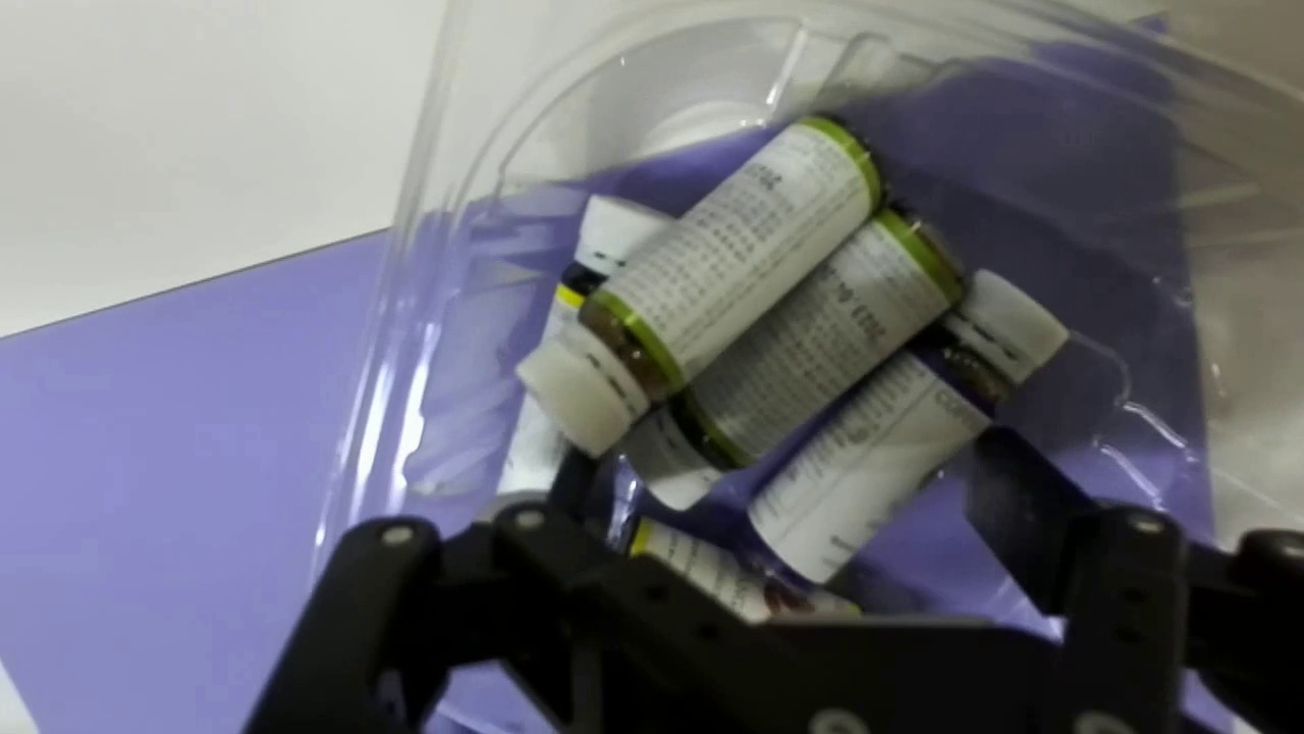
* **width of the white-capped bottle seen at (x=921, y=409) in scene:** 0.8 in.
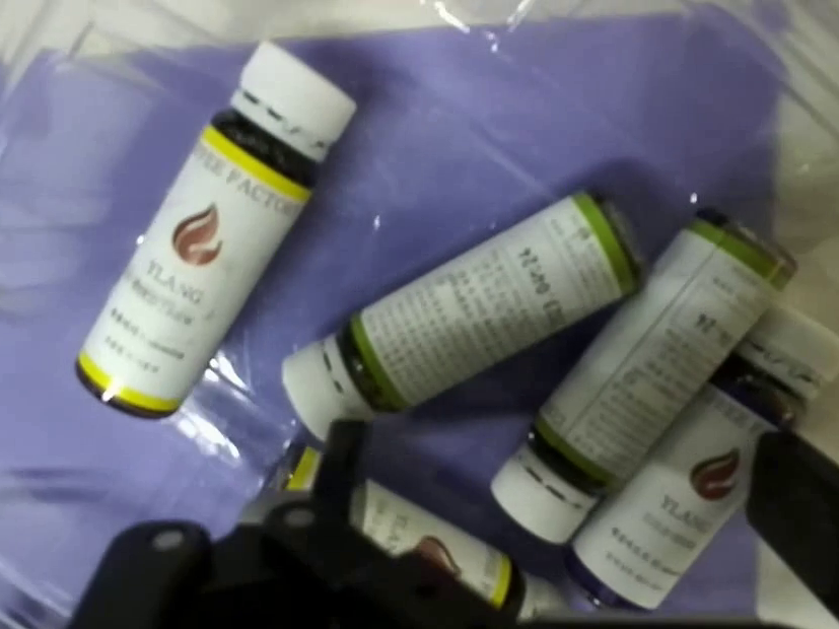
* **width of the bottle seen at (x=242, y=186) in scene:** 1.0 in.
